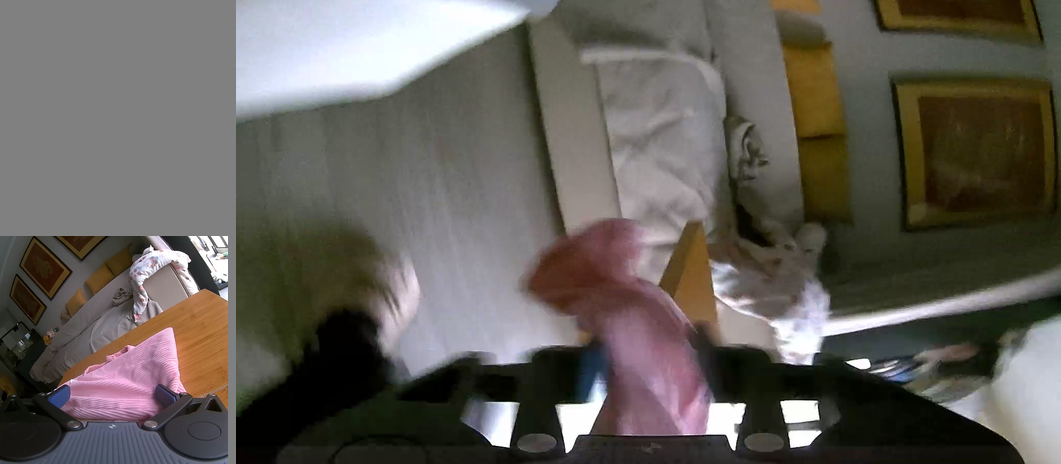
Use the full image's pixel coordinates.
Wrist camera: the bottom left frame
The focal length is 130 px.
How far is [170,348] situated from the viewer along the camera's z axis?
15.4cm

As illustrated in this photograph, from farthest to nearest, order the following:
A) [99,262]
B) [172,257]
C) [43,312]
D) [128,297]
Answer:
1. [43,312]
2. [99,262]
3. [128,297]
4. [172,257]

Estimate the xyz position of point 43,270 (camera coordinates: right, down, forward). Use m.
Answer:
(-1.155, -1.331, 1.641)

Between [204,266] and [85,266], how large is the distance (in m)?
1.45

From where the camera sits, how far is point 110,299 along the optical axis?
4.786 ft

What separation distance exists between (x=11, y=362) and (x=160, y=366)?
314.7 cm

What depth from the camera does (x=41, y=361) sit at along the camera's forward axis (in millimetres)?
2190

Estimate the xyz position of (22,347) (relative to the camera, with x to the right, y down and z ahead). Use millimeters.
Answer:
(-2144, -90, 2522)

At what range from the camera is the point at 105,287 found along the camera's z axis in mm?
1433

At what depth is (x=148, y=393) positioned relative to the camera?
0.13 meters

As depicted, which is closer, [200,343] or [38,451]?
[38,451]

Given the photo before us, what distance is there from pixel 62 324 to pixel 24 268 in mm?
1424

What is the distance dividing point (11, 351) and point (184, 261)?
335.0 centimetres

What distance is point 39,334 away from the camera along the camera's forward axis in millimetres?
2666

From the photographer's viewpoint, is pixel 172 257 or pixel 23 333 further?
pixel 23 333

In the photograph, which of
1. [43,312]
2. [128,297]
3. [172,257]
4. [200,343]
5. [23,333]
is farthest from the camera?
[23,333]

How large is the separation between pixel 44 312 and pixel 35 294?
42.9cm

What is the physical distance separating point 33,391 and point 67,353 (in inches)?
61.23

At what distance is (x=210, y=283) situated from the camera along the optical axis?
2.902ft

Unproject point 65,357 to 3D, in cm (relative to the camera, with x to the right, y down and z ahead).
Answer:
(-57.1, 8.6, 146.2)

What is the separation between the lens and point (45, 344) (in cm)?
253.8

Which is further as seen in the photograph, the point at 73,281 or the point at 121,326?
the point at 73,281

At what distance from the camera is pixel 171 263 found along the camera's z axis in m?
0.56
